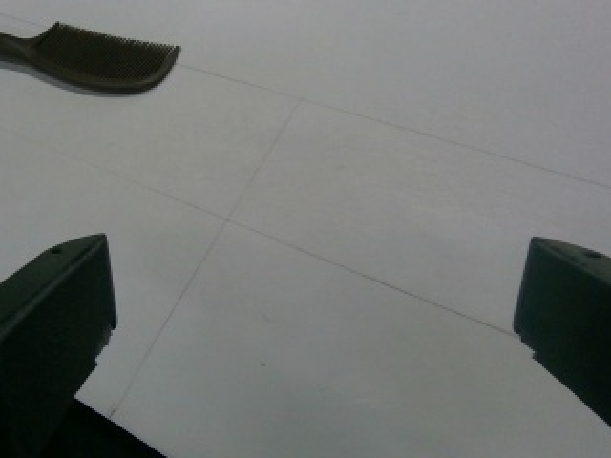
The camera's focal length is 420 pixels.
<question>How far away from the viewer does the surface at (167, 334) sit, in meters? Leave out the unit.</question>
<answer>0.193</answer>
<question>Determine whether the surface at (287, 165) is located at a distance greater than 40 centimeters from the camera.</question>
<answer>No</answer>
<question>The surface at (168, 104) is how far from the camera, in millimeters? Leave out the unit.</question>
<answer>260</answer>
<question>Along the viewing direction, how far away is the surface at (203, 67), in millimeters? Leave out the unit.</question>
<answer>273</answer>
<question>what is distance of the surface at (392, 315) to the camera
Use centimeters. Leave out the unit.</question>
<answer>19.3</answer>
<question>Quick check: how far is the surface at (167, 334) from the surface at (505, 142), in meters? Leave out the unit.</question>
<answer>0.204</answer>
